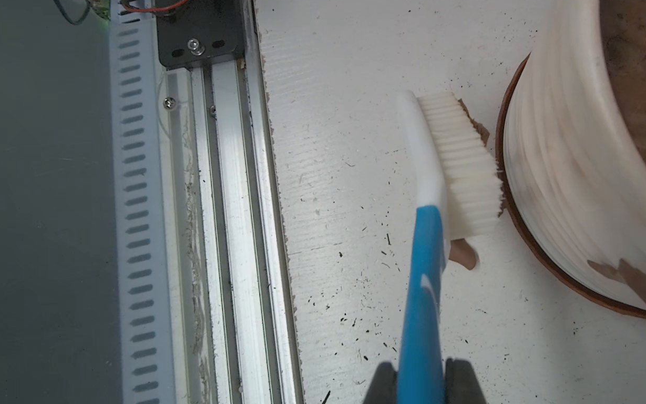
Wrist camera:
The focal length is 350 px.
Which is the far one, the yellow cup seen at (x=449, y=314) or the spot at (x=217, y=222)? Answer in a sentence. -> I don't see the yellow cup anywhere in the frame.
From the spot at (x=15, y=259), how far is the spot at (x=287, y=254), in millimetres? Answer in a sentence. -> The spot at (x=15, y=259) and the spot at (x=287, y=254) are 218 mm apart.
depth of the spot at (x=604, y=131)
Use millimetres. Answer in a sentence. -> The photo places the spot at (x=604, y=131) at a depth of 88 mm.
